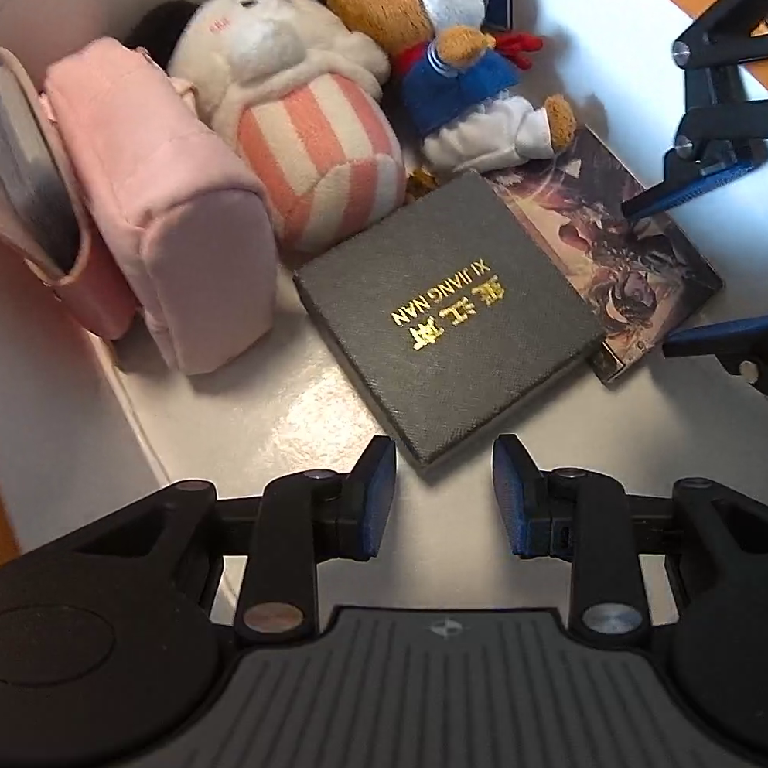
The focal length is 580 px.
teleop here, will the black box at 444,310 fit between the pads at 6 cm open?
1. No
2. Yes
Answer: 1
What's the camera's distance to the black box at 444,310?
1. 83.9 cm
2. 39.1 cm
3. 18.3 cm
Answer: 3
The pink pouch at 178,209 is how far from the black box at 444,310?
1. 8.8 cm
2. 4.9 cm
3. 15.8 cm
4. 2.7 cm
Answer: 1
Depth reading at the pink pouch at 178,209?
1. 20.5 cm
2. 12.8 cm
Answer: 2
